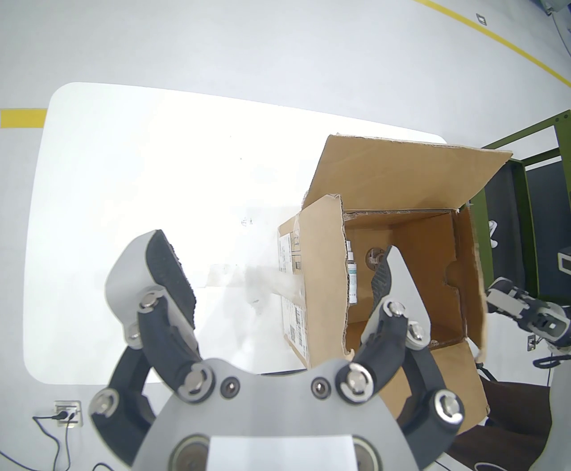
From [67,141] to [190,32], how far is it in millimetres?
1140

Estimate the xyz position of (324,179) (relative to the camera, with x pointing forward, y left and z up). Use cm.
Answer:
(27.0, -5.9, 7.4)

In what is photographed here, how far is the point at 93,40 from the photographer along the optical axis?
3.116 ft

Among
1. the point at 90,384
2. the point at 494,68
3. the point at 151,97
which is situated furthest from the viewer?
the point at 494,68

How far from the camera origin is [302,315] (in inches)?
11.53

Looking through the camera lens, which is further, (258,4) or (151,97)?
(258,4)

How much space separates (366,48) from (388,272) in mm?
1840

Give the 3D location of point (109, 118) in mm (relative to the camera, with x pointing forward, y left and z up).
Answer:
(408, 341, 240)

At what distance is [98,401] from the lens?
0.065m

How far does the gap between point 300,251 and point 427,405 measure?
9.13 inches

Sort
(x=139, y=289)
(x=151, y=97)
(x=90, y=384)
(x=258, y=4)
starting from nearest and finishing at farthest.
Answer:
(x=139, y=289) < (x=90, y=384) < (x=151, y=97) < (x=258, y=4)

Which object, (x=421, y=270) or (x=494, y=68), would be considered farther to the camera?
(x=494, y=68)

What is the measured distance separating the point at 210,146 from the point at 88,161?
23.8 cm

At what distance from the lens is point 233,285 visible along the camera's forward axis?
17.24 inches

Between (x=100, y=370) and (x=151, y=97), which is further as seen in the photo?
(x=151, y=97)

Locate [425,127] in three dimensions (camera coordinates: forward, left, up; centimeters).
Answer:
(138.7, -100.3, 74.3)

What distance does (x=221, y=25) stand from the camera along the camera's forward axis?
1111mm

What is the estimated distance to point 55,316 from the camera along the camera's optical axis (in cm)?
35.8

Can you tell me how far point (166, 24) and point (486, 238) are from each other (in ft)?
6.090

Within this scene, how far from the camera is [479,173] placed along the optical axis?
305 mm

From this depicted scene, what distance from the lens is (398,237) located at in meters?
0.512

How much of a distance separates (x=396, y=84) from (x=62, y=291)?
1915mm

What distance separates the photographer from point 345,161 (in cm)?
25.0
